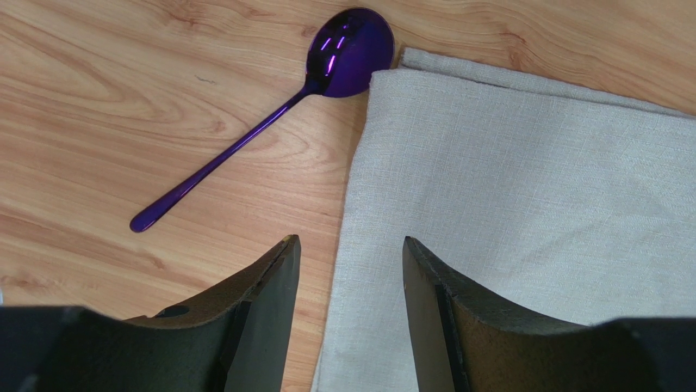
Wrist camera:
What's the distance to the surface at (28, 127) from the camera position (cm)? 22 cm
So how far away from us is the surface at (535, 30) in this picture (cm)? 19 cm
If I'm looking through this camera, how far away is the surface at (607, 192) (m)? 0.22 m
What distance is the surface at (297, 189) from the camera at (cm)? 23 cm
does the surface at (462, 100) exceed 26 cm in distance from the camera no
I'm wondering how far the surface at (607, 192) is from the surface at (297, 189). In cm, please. 19 cm
